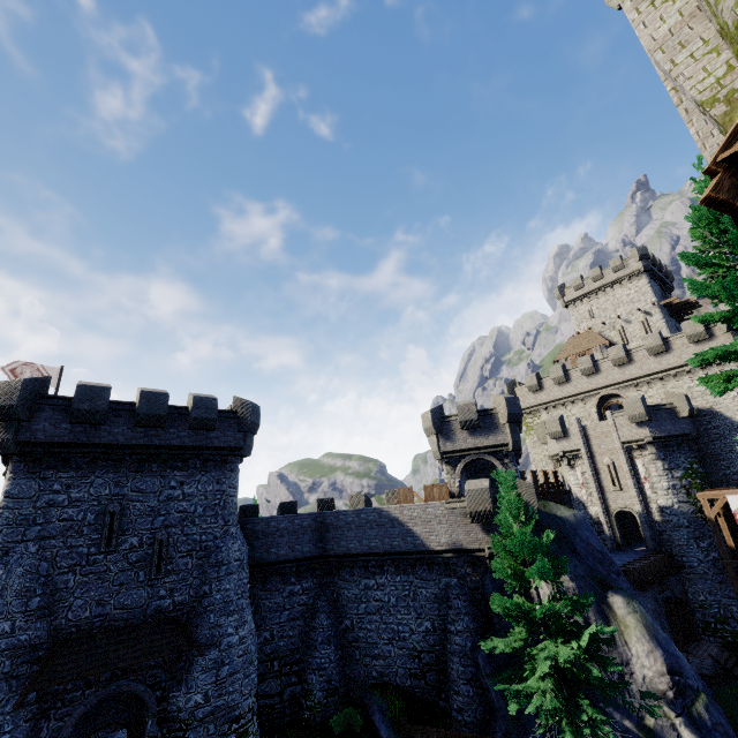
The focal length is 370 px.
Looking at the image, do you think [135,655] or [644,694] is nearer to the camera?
[644,694]

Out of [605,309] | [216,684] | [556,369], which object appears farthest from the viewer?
[605,309]

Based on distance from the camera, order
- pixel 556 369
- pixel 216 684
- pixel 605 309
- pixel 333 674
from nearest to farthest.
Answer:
pixel 216 684
pixel 333 674
pixel 556 369
pixel 605 309

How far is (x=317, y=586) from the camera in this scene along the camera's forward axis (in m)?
23.1

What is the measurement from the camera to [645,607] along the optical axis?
21172mm

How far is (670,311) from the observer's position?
46281 mm

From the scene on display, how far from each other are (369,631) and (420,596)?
3744mm

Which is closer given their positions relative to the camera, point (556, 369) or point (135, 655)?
point (135, 655)

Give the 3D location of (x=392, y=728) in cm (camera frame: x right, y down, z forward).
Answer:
(115, 1754, 1802)

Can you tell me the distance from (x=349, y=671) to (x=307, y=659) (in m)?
2.59

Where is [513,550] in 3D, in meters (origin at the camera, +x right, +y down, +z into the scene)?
(6.13, 7.69, 15.63)

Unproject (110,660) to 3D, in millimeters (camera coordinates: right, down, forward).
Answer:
(-10584, 11904, 15086)

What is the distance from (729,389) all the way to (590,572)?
45.3 feet

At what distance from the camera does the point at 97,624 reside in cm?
1578

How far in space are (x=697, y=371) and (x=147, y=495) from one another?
137ft

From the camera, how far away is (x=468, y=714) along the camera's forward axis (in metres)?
17.3

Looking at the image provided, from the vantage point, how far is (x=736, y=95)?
4922 millimetres

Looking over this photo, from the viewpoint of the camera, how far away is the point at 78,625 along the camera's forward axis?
1544 cm

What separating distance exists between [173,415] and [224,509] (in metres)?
5.80

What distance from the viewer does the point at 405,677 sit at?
20188 mm

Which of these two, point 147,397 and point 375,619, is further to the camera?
point 375,619

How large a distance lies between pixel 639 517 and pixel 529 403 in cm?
1562

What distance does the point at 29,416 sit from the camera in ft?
53.1
